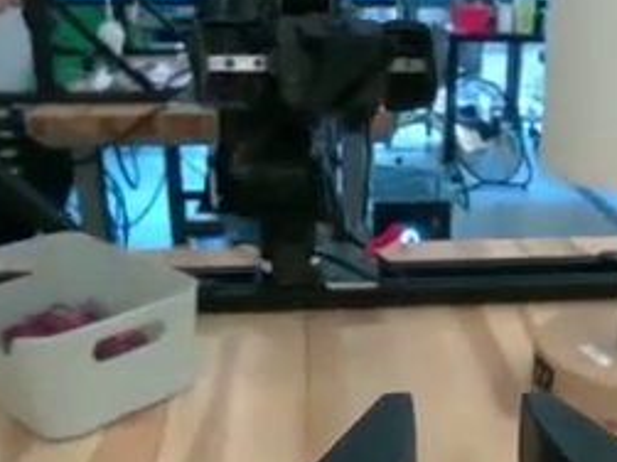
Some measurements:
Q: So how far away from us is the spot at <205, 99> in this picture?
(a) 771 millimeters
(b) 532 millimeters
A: (b)
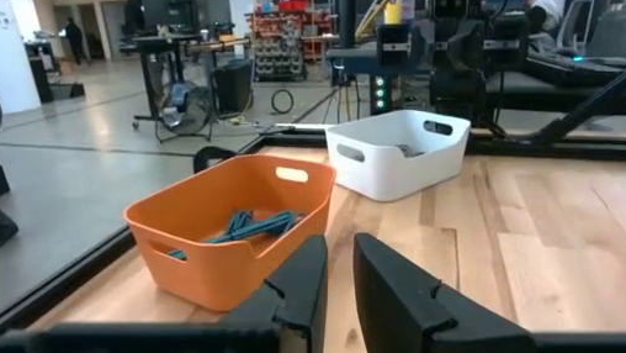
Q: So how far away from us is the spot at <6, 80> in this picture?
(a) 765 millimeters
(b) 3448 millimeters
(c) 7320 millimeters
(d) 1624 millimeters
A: (b)
